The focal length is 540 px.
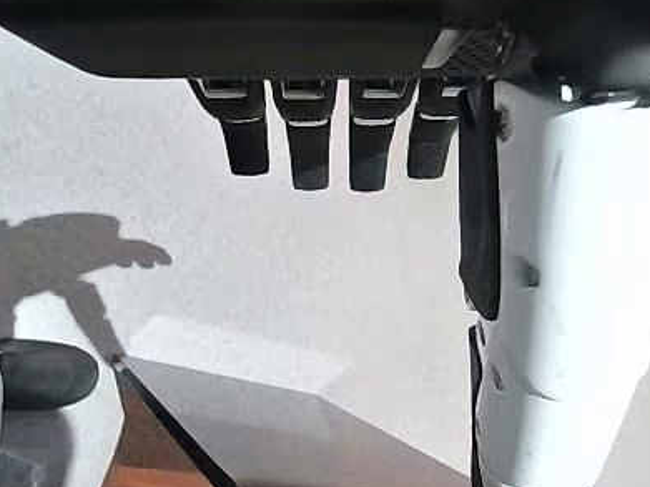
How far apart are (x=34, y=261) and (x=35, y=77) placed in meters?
0.202

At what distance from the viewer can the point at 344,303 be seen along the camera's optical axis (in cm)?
77.1

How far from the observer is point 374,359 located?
78.5 centimetres

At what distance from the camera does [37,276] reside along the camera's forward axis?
560 millimetres

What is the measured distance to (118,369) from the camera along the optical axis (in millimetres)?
571

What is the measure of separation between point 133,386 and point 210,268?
20.3 centimetres

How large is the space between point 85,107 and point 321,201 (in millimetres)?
327

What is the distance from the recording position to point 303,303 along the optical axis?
2.405ft

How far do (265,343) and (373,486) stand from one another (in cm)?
36.6

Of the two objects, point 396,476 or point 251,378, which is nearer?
point 396,476

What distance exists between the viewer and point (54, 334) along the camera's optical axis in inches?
22.12

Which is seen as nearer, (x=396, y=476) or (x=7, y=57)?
(x=396, y=476)

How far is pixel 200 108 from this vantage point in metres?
0.687

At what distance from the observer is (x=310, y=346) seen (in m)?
0.728

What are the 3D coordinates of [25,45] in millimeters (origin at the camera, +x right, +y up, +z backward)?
(-326, 216, -587)

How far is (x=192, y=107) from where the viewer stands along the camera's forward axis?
2.234 ft

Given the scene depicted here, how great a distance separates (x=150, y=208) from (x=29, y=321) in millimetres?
172

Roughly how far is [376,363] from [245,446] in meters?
0.443

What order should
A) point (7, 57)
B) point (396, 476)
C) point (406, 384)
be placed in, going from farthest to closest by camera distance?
point (406, 384) > point (7, 57) > point (396, 476)

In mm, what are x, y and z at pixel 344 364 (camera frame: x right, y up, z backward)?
(27, -169, -754)

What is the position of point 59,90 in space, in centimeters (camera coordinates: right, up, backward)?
(-29.4, 16.9, -59.7)

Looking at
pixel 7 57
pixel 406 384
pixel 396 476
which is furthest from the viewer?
pixel 406 384
